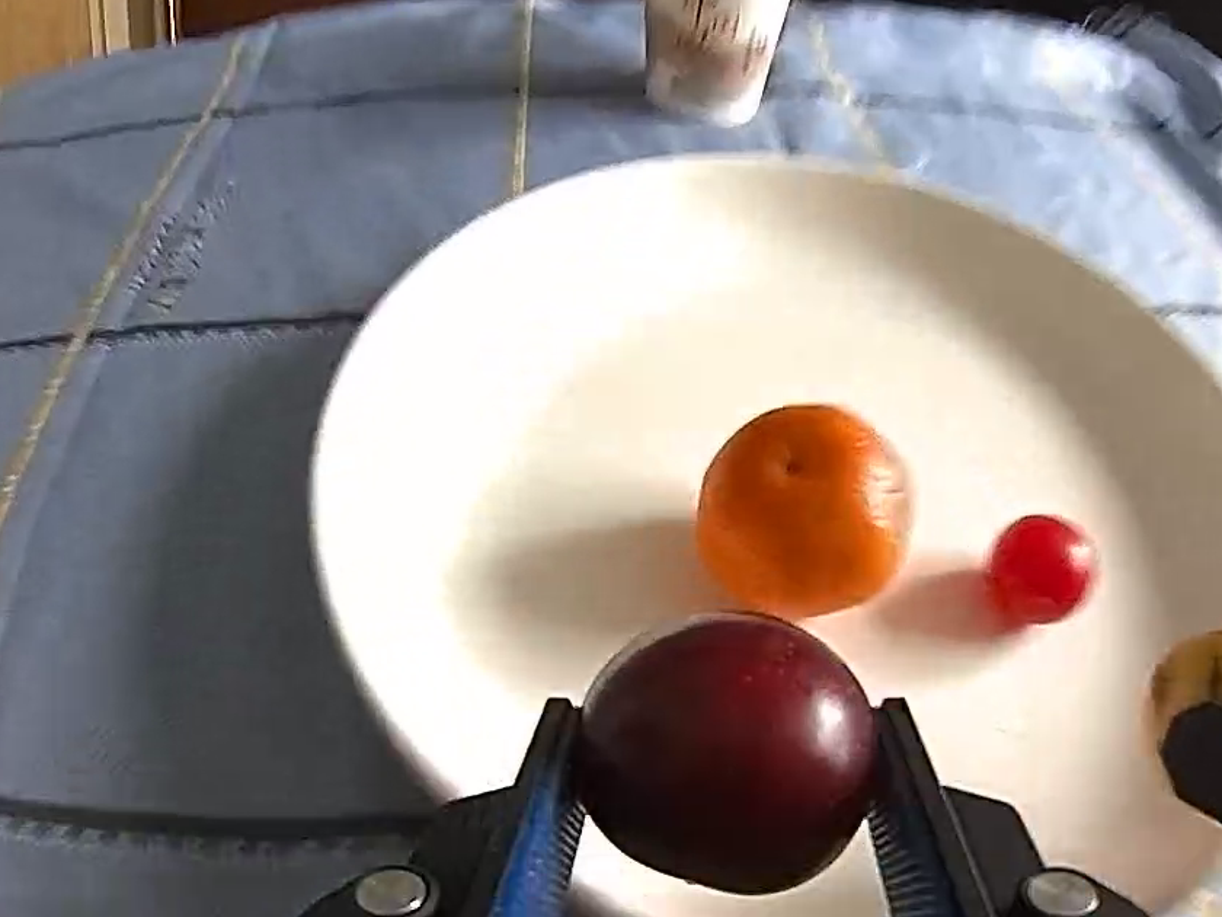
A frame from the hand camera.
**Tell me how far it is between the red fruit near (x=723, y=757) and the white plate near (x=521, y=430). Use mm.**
~151mm

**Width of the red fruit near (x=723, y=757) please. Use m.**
~0.036m

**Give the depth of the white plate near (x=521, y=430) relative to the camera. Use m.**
~0.233m

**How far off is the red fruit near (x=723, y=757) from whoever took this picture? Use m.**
~0.101m

